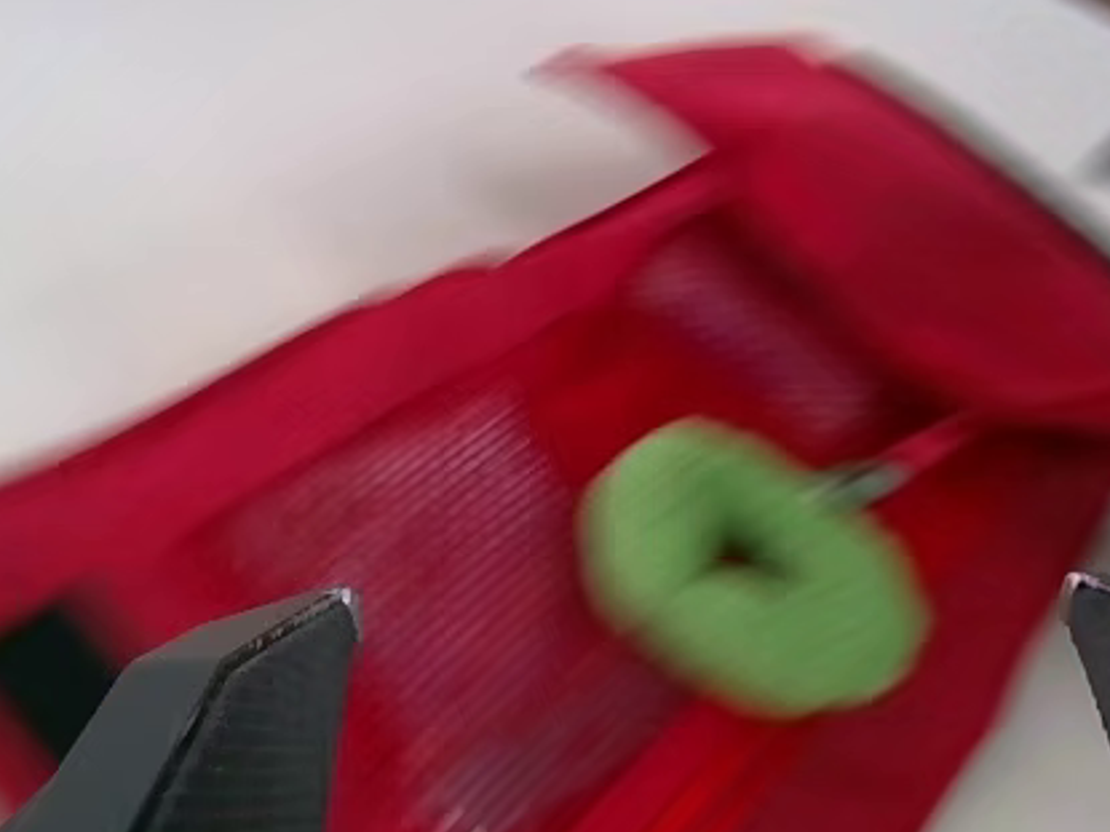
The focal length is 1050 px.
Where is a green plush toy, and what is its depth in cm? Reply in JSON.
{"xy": [760, 587], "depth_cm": 21.5}
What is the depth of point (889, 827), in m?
0.21
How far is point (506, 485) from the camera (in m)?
0.23
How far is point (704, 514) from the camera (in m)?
0.22
